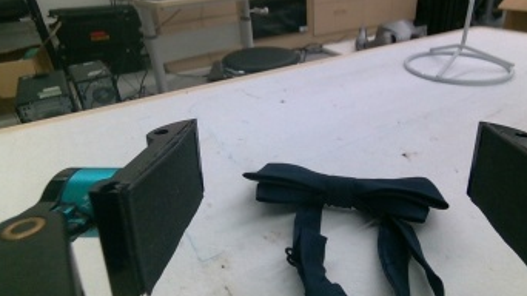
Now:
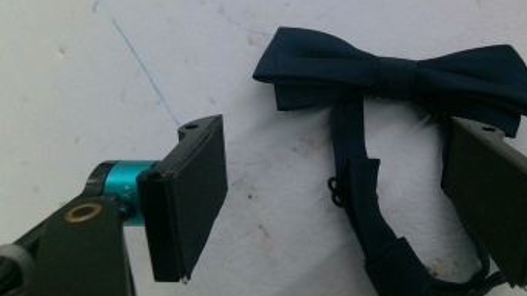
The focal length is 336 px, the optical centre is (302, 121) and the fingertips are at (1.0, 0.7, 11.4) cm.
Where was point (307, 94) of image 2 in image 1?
[279, 192]
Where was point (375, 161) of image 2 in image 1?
[324, 237]
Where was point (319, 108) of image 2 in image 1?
[289, 213]
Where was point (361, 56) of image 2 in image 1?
[318, 174]
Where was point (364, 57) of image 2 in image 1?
[320, 175]
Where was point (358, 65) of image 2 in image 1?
[315, 177]
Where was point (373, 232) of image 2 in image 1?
[314, 276]
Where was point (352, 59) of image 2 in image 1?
[312, 174]
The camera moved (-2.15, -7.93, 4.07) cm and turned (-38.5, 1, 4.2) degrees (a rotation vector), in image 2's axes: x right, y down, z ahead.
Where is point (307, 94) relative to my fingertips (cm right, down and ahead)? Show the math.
In image 1: (279, 192)
Lens distortion: small
Corrected for the turn = (279, 192) rotated by (38.5, -1, -4.2) degrees = (267, -45)
Parallax in y = -45 - 94 = -139 px
Pixels from centre = -45 - 121 = -166 px
Depth = (focal length * move down - pixels from centre * move ahead) / parallax = (336 * (-7.93) - (-166) * 4.07) / (-139) = (-2664.48 - (-675.62)) / (-139) = -1988.86 / (-139) = 14.3 cm
Right of the camera = (x - centre x) * depth / focal length = (307 - 302) * 14.3 / 336 = 0.2 cm
Down from the camera = (y - centre y) * depth / focal length = (94 - 121) * 14.3 / 336 = -1.1 cm
Offset = (right, down, depth) - fingertips = (0.2, -1.1, 14.3) - (1.0, 0.7, 11.4) = (-0.8, -1.8, 2.9) cm
Between the fingers? no
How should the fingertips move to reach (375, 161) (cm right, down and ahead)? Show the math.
In image 1: (324, 237)
Lens distortion: small
Corrected for the turn = (324, 237) rotated by (38.5, -1, -4.2) degrees = (318, 1)
Parallax in y = 1 - 161 = -160 px
Pixels from centre = 1 - 121 = -120 px
Depth = (focal length * move down - pixels from centre * move ahead) / parallax = (336 * (-7.93) - (-120) * 4.07) / (-160) = (-2664.48 - (-488.4)) / (-160) = -2176.08 / (-160) = 13.6 cm
Right of the camera = (x - centre x) * depth / focal length = (375 - 302) * 13.6 / 336 = 3.0 cm
Down from the camera = (y - centre y) * depth / focal length = (161 - 121) * 13.6 / 336 = 1.6 cm
Offset = (right, down, depth) - fingertips = (3.0, 1.6, 13.6) - (1.0, 0.7, 11.4) = (2.0, 0.9, 2.2) cm
Between the fingers? no
